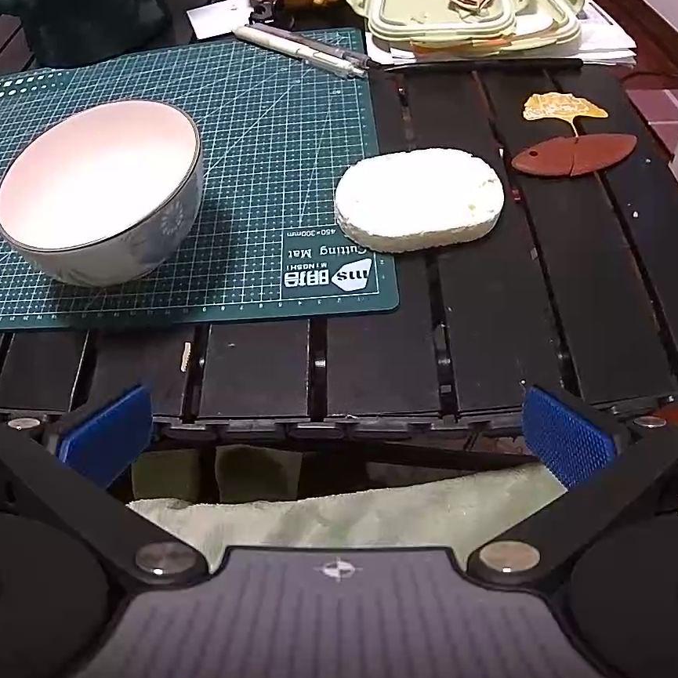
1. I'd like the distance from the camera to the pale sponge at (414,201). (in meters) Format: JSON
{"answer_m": 0.316}
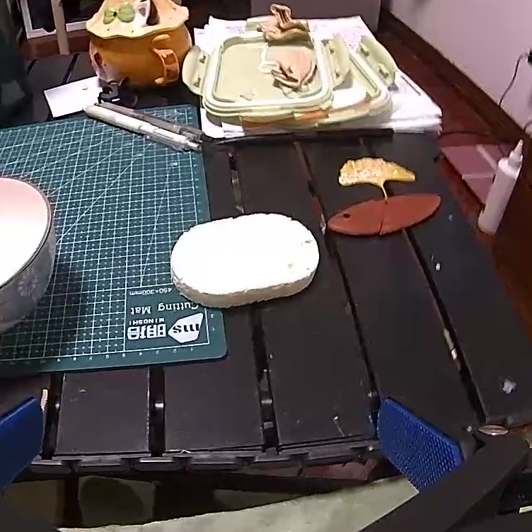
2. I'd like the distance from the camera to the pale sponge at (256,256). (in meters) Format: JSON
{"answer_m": 0.331}
